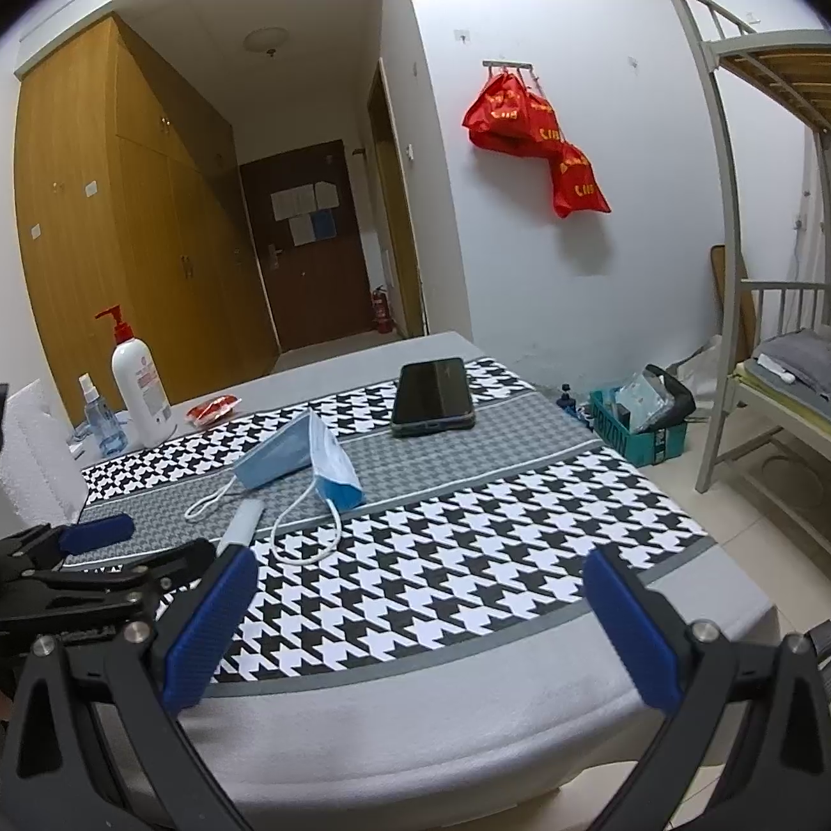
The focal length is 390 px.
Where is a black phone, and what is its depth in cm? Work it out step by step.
Position in the image: (434, 399)
Endpoints: (394, 402), (470, 392)
Span in the image = √((470 - 394)² + (402 - 392)²) = 77 px
Real span ≈ 7.7 cm
Depth = focal length · real span / span in the image = 390 · 7.7 / 77 = 39.0 cm
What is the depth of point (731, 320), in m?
0.859
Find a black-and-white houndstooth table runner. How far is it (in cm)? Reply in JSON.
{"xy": [356, 411], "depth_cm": 42.7}
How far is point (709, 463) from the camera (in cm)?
110.2
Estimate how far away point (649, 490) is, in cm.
23.5
